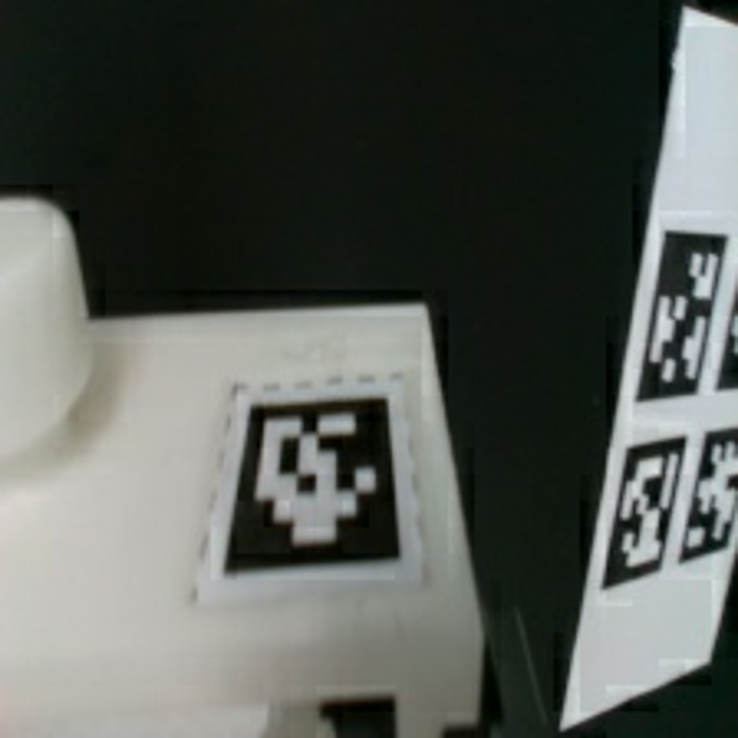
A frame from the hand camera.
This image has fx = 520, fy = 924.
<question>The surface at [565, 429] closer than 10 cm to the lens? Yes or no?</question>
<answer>no</answer>
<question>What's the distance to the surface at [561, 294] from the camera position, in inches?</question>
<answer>8.6 in</answer>
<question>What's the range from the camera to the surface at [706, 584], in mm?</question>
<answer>320 mm</answer>
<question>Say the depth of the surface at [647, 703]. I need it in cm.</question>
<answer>32.3 cm</answer>
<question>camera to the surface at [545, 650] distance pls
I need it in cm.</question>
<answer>26.7 cm</answer>
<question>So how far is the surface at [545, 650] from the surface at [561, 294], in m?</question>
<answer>0.110 m</answer>
